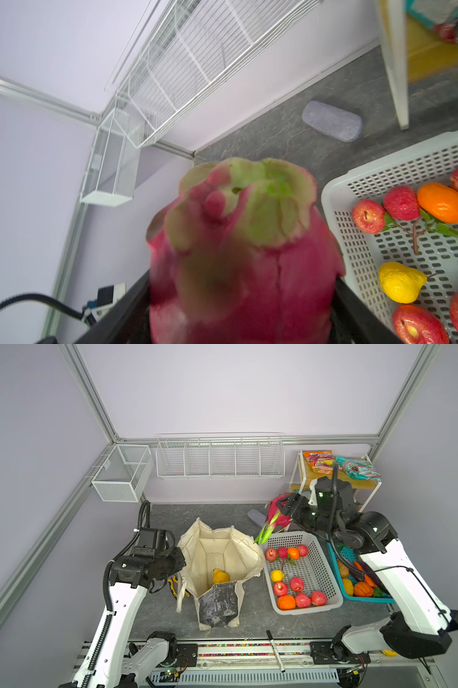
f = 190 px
point-to-point distance pixel (26, 58)–the pink dragon fruit seen at (242, 252) (millimetres) = 775
Euclidean the grey case seen at (331, 121)–pixel (134, 243) (millimetres) = 741
camera-to-pink dragon fruit seen at (242, 252) distance (millimetres) = 63
pixel (375, 285) ↔ pixel (125, 61) distance (millimetres) = 736
